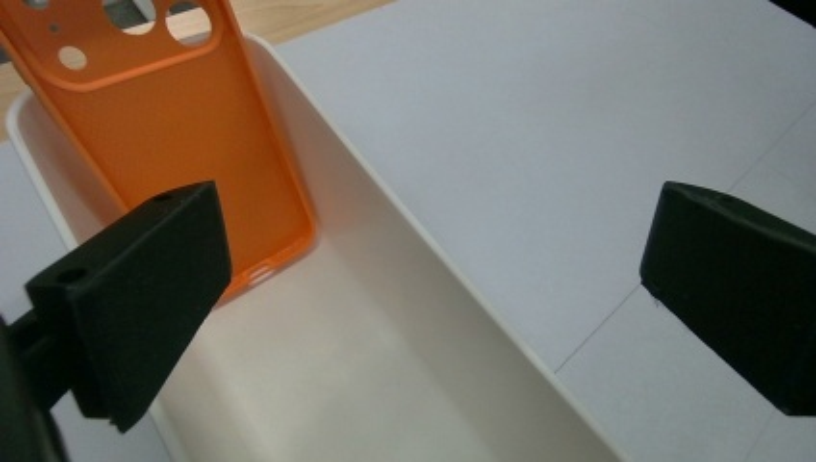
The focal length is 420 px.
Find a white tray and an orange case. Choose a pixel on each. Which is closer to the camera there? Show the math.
White tray: pixel (358, 364), depth ≈ 20.7 cm
Orange case: pixel (162, 114), depth ≈ 17.1 cm
Comparison: 17.1 < 20.7
Answer: orange case
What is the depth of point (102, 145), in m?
0.163
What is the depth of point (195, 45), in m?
0.171
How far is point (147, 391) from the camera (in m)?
0.065
